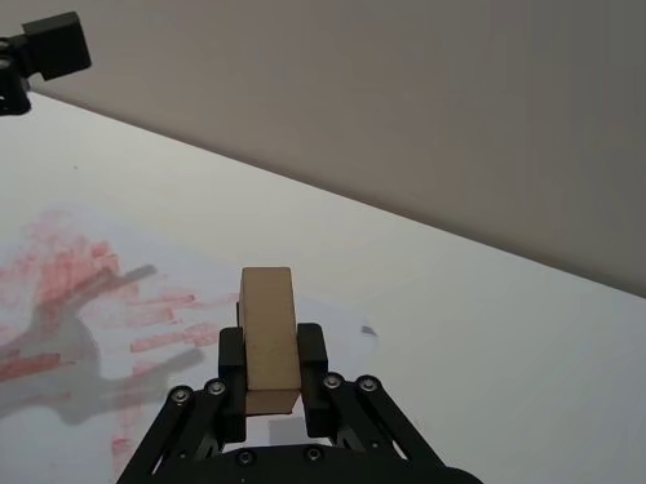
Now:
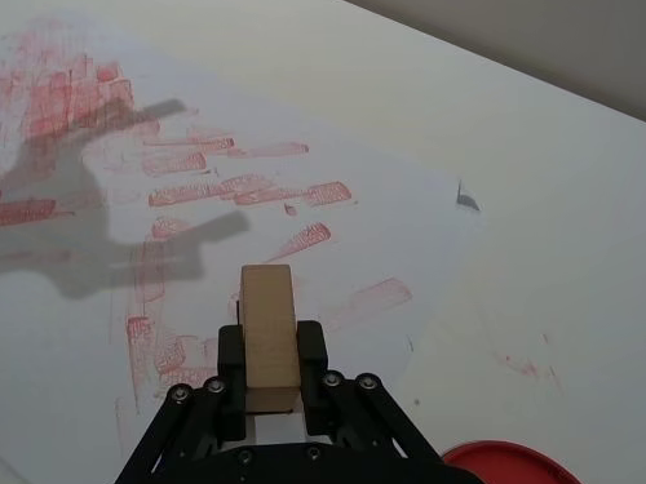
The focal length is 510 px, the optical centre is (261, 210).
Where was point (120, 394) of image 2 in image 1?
out of view
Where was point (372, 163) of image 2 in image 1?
[297, 304]
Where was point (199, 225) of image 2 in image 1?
[167, 363]
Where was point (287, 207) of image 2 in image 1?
hidden
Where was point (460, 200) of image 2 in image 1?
[364, 330]
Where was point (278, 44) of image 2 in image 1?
[228, 217]
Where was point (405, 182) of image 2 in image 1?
[321, 317]
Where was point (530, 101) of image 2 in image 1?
[418, 245]
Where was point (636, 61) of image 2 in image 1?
[491, 209]
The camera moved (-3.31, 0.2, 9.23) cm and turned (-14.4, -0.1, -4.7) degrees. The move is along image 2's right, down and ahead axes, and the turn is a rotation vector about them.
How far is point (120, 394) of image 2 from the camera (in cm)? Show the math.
Same point in image 1: out of view, so can't triangulate
Depth by eye ≈ 19.1 cm
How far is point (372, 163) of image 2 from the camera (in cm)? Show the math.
Same point in image 1: (297, 304)
Lens distortion: small
With the camera's turn undone = (297, 304) rotated by (14.4, 0.1, 4.7) degrees = (295, 177)
Disparity in x = 295 - 372 = -77 px
Pixels from centre = 295 - 261 = 34 px
Depth = (focal length · move right - pixels from centre · move ahead) / disparity = (510 · (-3.31) - 34 · 9.23) / (-77) = (-1688.1 - 313.82) / (-77) = -2001.92 / (-77) = 26.0 cm
